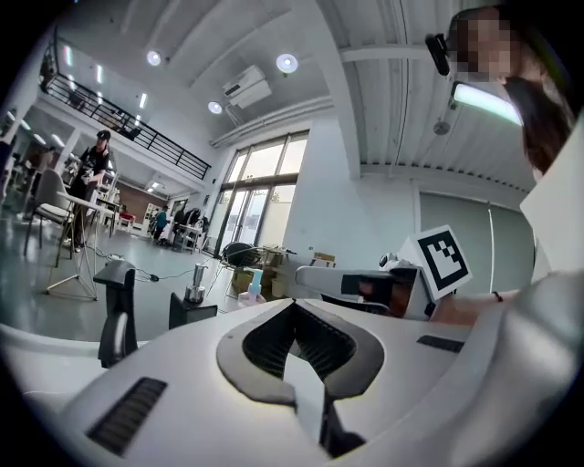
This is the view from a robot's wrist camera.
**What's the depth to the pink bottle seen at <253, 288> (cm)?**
28.0 centimetres

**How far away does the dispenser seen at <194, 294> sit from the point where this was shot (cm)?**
18.0 centimetres

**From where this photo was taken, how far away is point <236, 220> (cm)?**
391.5 centimetres

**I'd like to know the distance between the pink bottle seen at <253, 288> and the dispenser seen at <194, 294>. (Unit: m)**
0.123 metres

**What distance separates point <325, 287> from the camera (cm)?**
12.9 centimetres

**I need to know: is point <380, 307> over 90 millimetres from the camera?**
yes

